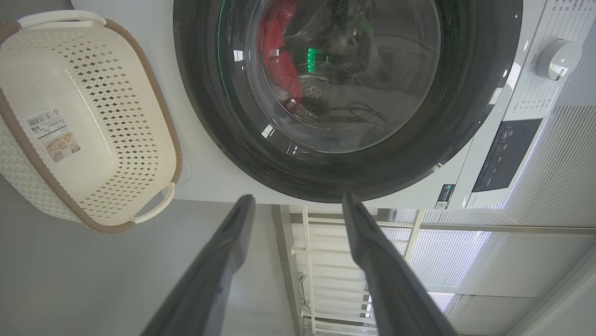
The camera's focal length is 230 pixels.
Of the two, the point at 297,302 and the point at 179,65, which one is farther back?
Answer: The point at 297,302
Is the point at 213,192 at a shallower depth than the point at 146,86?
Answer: No
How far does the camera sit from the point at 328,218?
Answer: Approximately 168.5 cm
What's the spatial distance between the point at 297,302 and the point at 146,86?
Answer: Approximately 215.6 cm
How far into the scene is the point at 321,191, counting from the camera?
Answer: Approximately 45.2 cm
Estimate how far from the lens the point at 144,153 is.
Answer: Approximately 46.0 cm
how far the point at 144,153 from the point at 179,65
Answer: Approximately 21.2 cm
